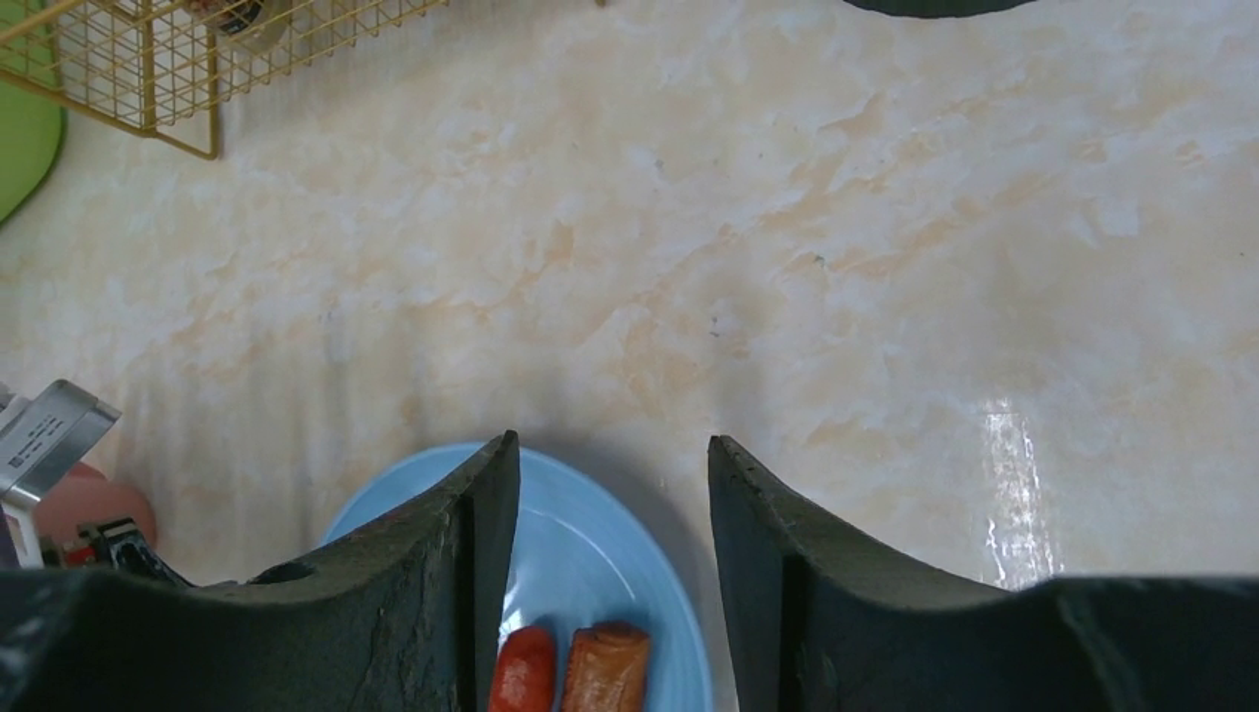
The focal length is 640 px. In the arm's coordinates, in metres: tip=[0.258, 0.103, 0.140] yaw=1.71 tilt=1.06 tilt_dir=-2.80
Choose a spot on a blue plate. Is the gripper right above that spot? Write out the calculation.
Blue plate: at (591, 574)
Where the gripper would land: (722, 454)
Gap right in the picture ≈ -0.058 m
Gap up in the picture ≈ -0.051 m
Picture right, in the arm's axes = (cos(yaw), sin(yaw)) = (cos(1.71), sin(1.71)) = (-0.139, 0.990)
Picture up, in the arm's axes = (-sin(yaw), cos(yaw)) = (-0.990, -0.139)
Move = gap right × picture right + gap up × picture up = -0.058 × (-0.139, 0.990) + (-0.051) × (-0.990, -0.139) = (0.059, -0.050) m
New position = tip + move = (0.258, 0.103) + (0.059, -0.050) = (0.317, 0.053) m
Length of the move = √(0.059² + (-0.050)²) = 0.077 m
Lined up (within 0.02 m)? 0.077 ≥ 0.02, so no
